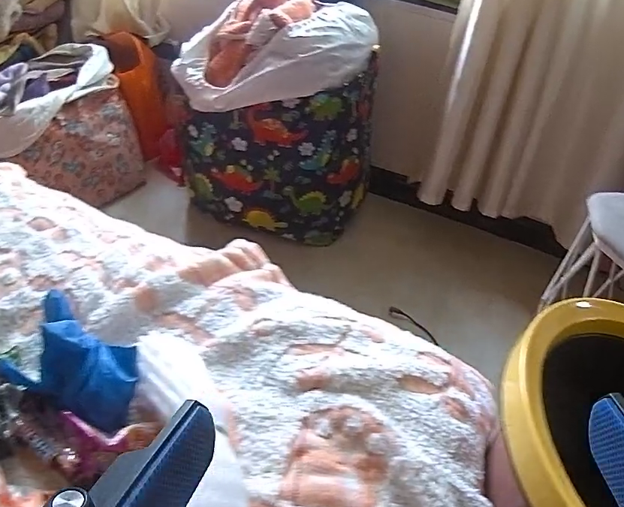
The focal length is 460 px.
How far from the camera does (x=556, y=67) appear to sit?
1.004 meters

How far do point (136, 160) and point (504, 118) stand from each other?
3.624 feet

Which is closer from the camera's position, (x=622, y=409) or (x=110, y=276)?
(x=622, y=409)

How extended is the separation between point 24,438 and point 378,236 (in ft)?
3.958

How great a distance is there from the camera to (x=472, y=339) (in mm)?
1043

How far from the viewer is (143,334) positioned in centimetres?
28.2

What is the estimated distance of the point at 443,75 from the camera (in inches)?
45.98

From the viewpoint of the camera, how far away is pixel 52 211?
36.6 centimetres

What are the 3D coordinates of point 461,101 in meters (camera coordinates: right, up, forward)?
(0.372, 0.397, 1.105)

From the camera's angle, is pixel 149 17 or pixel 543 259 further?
pixel 149 17

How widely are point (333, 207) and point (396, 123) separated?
360mm

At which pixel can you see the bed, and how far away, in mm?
(321, 403), 253 mm

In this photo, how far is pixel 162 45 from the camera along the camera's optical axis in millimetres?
1524

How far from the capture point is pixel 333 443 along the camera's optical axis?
236mm

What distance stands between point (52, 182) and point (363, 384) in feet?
3.901

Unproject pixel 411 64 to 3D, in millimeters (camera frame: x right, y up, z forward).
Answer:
(271, 550, 1242)

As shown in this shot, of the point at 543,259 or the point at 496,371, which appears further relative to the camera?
the point at 543,259

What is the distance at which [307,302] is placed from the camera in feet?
1.073
